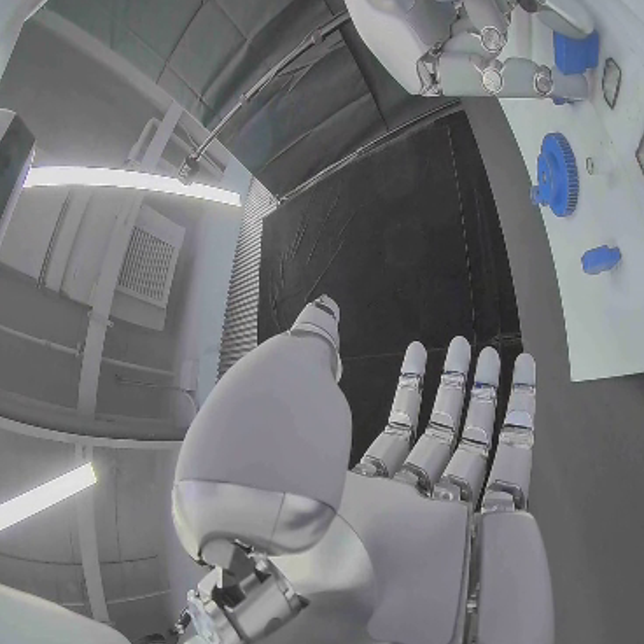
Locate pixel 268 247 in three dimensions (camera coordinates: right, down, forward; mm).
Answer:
(-381, -424, 1660)

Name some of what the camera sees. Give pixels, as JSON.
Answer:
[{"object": "flat palm", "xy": [436, 520]}]

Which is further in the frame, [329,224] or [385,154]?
[329,224]

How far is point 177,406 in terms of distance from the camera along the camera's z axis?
2.323 metres

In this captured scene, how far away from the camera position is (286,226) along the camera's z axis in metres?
1.541

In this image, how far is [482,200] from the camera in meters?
0.668

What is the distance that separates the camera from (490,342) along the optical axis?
0.604 m

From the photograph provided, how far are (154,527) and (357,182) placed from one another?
317.6cm

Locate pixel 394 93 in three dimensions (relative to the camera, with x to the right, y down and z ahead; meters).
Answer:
(0.328, -0.887, 0.929)

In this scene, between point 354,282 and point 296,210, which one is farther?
point 296,210

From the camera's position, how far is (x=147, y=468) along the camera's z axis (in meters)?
1.913

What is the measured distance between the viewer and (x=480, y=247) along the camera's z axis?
66.5 cm

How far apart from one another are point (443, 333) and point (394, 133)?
0.871 metres

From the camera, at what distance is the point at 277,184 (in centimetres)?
153.1

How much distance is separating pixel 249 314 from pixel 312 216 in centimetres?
73.9

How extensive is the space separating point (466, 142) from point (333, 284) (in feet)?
2.533

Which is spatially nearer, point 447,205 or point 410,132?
point 447,205

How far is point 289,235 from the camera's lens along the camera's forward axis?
4.904 ft
